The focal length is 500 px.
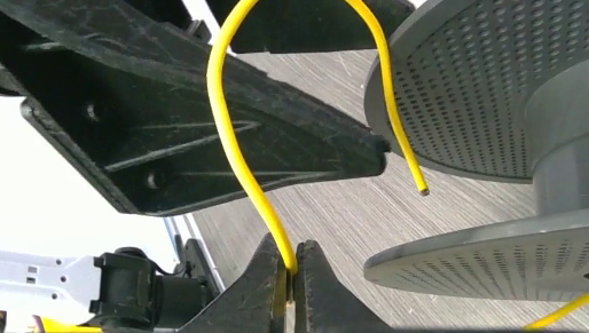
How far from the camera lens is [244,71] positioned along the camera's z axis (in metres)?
0.125

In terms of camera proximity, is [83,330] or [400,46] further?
[83,330]

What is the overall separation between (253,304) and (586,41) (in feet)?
0.415

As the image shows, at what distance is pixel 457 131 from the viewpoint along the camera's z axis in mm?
200

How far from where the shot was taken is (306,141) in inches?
5.36

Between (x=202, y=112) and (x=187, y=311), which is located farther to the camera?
(x=187, y=311)

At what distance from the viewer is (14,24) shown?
11.8cm

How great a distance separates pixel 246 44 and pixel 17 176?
2.282ft

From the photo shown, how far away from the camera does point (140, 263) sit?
21.62 inches

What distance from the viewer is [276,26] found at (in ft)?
0.616

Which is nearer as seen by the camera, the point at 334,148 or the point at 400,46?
the point at 334,148

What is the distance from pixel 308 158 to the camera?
141 millimetres

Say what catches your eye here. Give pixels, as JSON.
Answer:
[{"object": "cable", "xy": [230, 29]}]

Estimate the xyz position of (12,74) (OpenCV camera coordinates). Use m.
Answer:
(-0.067, -0.022, 0.119)

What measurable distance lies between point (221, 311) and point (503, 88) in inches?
5.16

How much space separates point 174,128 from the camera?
0.144 metres

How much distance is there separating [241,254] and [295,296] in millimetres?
494

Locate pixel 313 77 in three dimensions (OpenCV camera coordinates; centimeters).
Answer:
(2.1, -9.5, 53.6)
